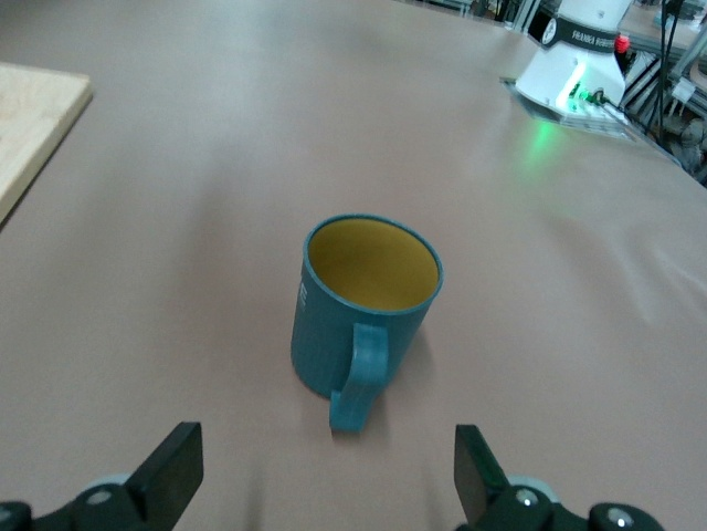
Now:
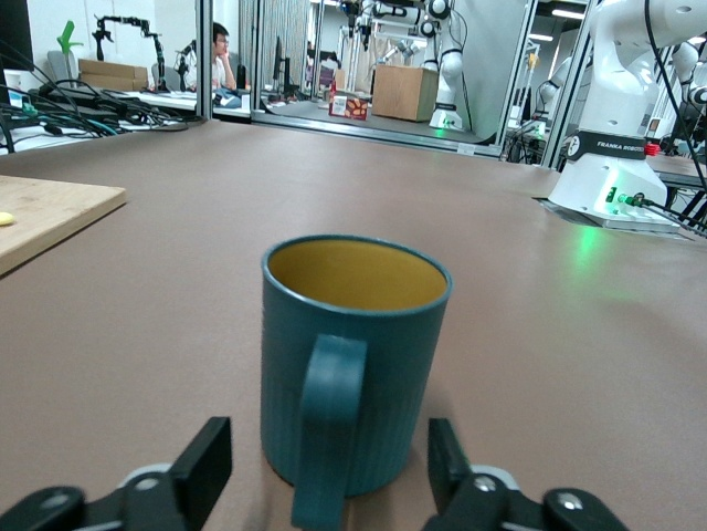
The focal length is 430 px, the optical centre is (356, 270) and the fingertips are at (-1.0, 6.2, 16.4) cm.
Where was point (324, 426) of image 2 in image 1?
[363, 386]
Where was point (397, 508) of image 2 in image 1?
[390, 413]
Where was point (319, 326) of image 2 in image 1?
[356, 318]
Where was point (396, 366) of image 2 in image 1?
[403, 336]
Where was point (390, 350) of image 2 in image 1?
[400, 326]
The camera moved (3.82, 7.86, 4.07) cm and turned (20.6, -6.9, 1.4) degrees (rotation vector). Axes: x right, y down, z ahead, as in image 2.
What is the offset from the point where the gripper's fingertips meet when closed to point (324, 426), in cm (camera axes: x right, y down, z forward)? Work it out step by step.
In image 1: (363, 386)
Lens distortion: small
Without the rotation = (363, 386) rotated by (-20.6, 6.9, -1.4) degrees = (428, 581)
Disparity in y = 581 - 426 = 155 px
Pixels from centre = 581 - 270 = 311 px
Depth = (focal length · move down - pixels from centre · move ahead) / disparity = (430 · 7.86 - 311 · 4.07) / 155 = (3379.8 - 1265.77) / 155 = 2114.03 / 155 = 13.6 cm
Right of the camera = (x - centre x) · depth / focal length = (324 - 356) · 13.6 / 430 = -1.0 cm
Down from the camera = (y - centre y) · depth / focal length = (426 - 270) · 13.6 / 430 = 4.9 cm
Offset = (right, down, depth) - fingertips = (-1.0, 4.9, 13.6) - (-1.0, 6.2, 16.4) = (0.0, -1.3, -2.8) cm
Between the fingers? maybe
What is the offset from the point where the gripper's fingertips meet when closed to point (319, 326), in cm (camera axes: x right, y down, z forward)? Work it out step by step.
In image 1: (356, 318)
Lens distortion: small
Without the rotation = (356, 318) rotated by (-20.6, 6.9, -1.4) degrees = (415, 489)
Disparity in y = 489 - 326 = 163 px
Pixels from centre = 489 - 270 = 219 px
Depth = (focal length · move down - pixels from centre · move ahead) / disparity = (430 · 7.86 - 219 · 4.07) / 163 = (3379.8 - 891.33) / 163 = 2488.47 / 163 = 15.3 cm
Right of the camera = (x - centre x) · depth / focal length = (319 - 356) · 15.3 / 430 = -1.3 cm
Down from the camera = (y - centre y) · depth / focal length = (326 - 270) · 15.3 / 430 = 2.0 cm
Offset = (right, down, depth) - fingertips = (-1.3, 2.0, 15.3) - (-1.0, 6.2, 16.4) = (-0.3, -4.2, -1.1) cm
Between the fingers? no
